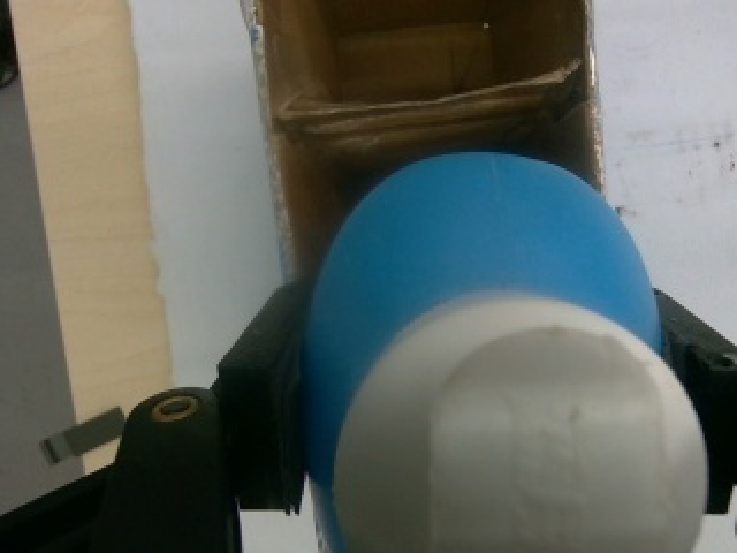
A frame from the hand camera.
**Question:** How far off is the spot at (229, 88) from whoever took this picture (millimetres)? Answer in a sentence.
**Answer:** The spot at (229, 88) sits 338 millimetres from the camera.

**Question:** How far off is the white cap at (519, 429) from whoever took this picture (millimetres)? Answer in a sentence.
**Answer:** The white cap at (519, 429) sits 51 millimetres from the camera.

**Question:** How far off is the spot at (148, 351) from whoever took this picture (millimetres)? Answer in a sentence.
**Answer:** The spot at (148, 351) sits 365 millimetres from the camera.

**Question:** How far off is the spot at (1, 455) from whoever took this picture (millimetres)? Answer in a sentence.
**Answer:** The spot at (1, 455) sits 1111 millimetres from the camera.

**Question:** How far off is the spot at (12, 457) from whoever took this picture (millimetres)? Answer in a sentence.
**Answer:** The spot at (12, 457) sits 1109 millimetres from the camera.

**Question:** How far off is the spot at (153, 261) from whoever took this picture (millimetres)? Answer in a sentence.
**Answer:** The spot at (153, 261) sits 359 millimetres from the camera.

